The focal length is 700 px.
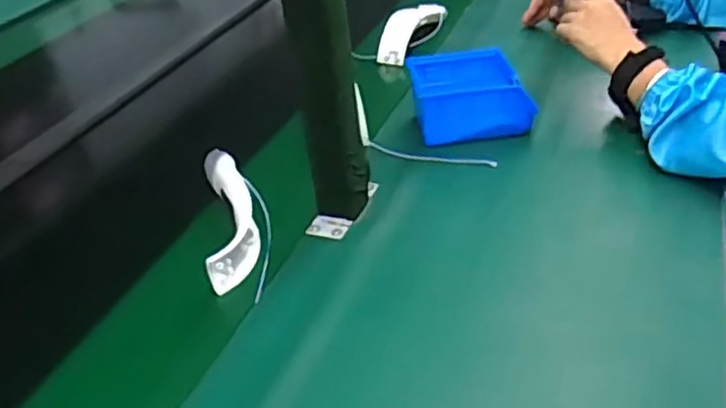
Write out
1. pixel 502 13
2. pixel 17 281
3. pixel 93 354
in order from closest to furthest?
pixel 93 354 < pixel 502 13 < pixel 17 281

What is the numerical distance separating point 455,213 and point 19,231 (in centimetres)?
107.0

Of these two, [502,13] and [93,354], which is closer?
[93,354]

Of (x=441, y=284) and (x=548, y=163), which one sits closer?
(x=441, y=284)

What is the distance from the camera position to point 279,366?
1.887ft

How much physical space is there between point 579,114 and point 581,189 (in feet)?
0.505

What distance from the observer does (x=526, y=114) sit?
0.819 metres

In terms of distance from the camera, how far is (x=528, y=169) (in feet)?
2.556

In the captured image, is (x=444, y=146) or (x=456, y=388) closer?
(x=456, y=388)

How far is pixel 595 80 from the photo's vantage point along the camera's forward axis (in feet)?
3.061

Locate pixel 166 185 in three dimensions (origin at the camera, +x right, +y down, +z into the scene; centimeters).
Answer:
(-52.6, -4.9, 189.9)

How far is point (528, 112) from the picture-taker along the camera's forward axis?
32.28 inches

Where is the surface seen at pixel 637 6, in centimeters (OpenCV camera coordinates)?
(41.8, -30.1, 105.4)

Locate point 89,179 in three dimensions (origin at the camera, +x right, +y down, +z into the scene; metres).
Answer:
(-0.639, -0.057, 1.667)

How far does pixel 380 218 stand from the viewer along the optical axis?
72.6cm

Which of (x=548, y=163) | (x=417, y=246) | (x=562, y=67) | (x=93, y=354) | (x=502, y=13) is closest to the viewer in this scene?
(x=93, y=354)

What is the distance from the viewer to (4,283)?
1.443 metres

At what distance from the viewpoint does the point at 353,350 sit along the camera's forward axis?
0.581 meters

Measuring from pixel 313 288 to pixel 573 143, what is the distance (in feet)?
1.208

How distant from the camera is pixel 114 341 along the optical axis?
2.042ft

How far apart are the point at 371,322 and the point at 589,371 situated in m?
0.183

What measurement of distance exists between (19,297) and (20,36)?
53.9 cm

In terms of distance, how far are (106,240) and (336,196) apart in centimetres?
125.6
